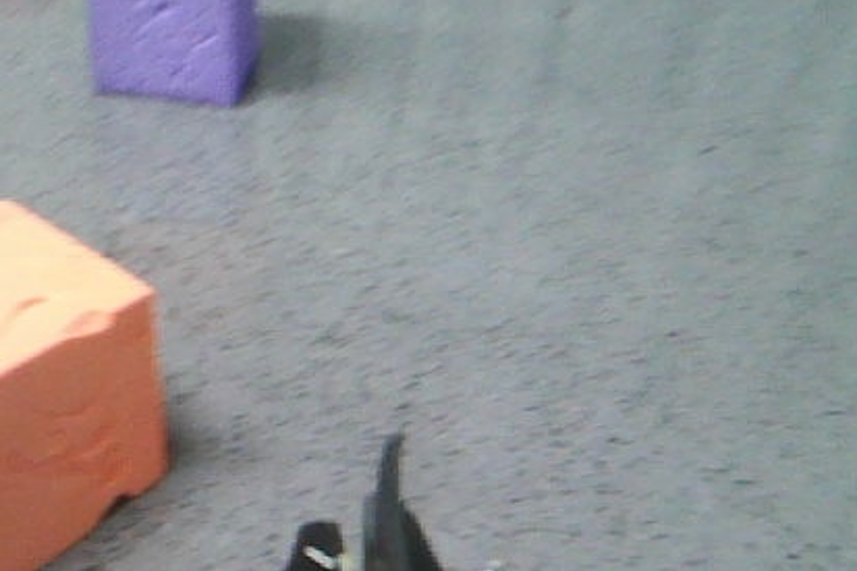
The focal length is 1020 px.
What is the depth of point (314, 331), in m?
0.308
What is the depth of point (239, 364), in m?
0.294
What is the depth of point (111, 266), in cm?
22.7
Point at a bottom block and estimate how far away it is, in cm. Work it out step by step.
Location: (175, 34)
Opposite edges: (89, 19), (257, 30)
Apparent span = sqrt((257 - 89)^2 + (30 - 19)^2) = 168 px
Actual span: about 6.8 cm
Distance = focal length * actual span / apparent span = 1020 * 6.8 / 168 = 41.3 cm
